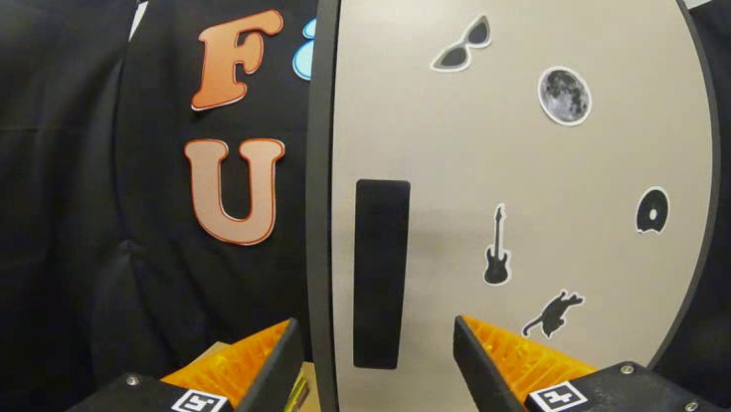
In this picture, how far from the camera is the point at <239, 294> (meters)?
~0.878 meters
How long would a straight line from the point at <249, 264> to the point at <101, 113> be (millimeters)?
~742 millimeters
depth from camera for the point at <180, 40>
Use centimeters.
~77.0 centimeters
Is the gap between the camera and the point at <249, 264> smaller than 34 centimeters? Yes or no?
no
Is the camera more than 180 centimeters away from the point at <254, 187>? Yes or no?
no
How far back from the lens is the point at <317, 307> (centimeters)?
~27.3 centimeters
